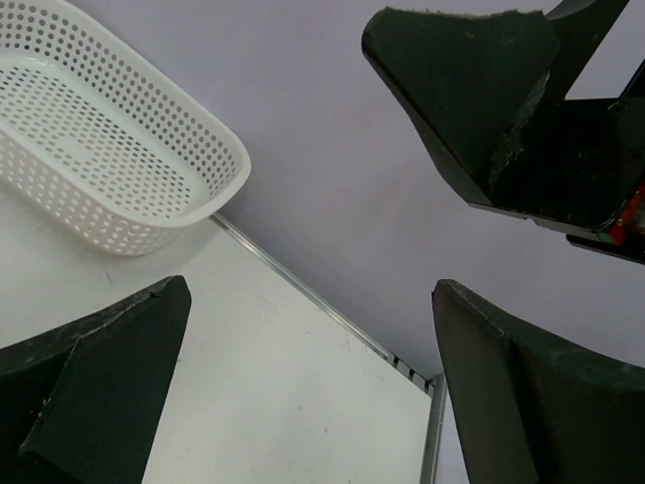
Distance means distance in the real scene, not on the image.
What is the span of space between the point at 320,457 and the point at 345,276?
0.831 ft

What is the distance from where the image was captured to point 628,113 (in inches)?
5.58

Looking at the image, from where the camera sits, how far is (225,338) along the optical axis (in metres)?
0.485

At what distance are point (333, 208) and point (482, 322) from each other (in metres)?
0.501

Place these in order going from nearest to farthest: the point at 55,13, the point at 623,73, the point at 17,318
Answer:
the point at 17,318 → the point at 623,73 → the point at 55,13

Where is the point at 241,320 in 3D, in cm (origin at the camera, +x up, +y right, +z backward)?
(-9.0, -9.2, -51.2)

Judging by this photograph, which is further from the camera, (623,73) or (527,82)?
(623,73)

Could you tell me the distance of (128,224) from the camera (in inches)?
16.28

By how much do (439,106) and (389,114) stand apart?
40.4cm

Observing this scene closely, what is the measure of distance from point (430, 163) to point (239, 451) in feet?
1.221

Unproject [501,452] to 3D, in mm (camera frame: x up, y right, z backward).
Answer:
(-44, 37, -92)

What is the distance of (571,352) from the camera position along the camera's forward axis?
84 millimetres

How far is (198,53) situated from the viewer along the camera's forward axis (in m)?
0.557

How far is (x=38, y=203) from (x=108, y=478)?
42.0cm

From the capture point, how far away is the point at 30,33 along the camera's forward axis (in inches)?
21.45

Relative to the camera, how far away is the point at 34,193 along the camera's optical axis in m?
0.429

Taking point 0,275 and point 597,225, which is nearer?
point 597,225

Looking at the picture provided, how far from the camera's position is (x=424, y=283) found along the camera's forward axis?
0.612 meters

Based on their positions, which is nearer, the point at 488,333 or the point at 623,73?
the point at 488,333

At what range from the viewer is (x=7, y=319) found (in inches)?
14.51

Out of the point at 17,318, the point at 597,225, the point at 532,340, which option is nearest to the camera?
the point at 532,340

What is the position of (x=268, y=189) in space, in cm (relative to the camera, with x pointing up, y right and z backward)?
(7.2, -7.4, -61.6)

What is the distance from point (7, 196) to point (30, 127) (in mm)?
109
